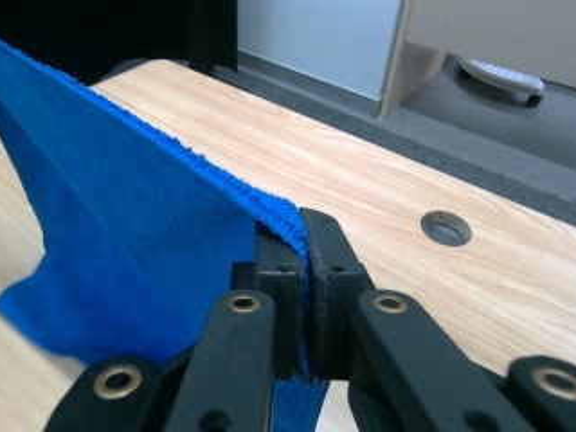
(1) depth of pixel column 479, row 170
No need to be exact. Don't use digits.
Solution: One hundred forty-four centimetres.
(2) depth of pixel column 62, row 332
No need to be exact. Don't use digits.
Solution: Thirty centimetres.
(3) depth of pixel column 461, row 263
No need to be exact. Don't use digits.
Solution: Thirty-eight centimetres.
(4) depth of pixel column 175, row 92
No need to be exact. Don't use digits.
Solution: Fifty-nine centimetres.
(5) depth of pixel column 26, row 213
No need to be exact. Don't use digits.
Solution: Forty centimetres.
